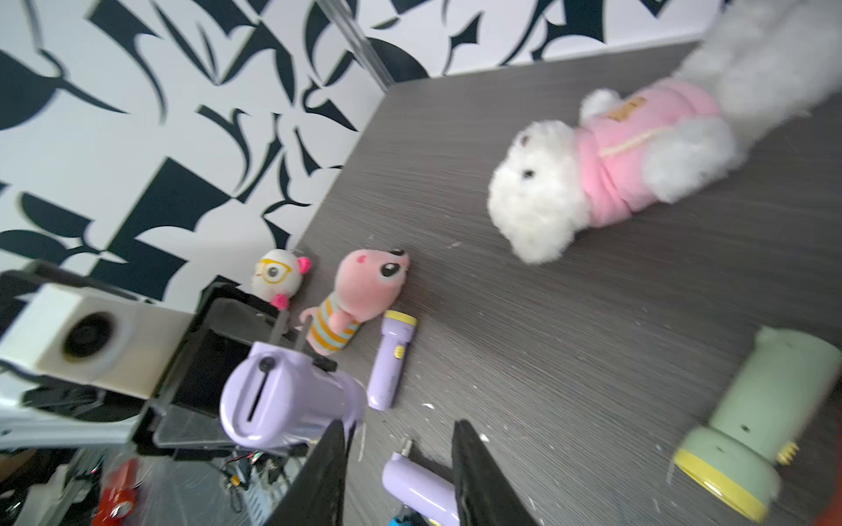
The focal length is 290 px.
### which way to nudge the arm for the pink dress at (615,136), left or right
right

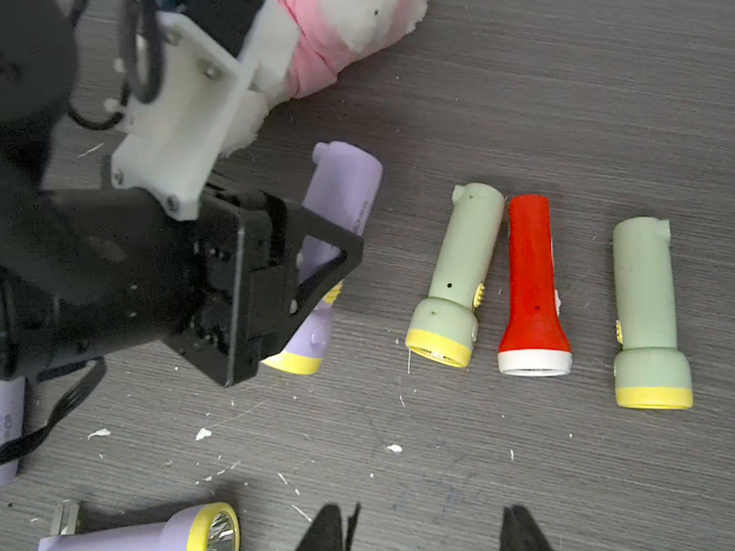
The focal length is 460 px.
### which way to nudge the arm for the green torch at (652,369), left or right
right

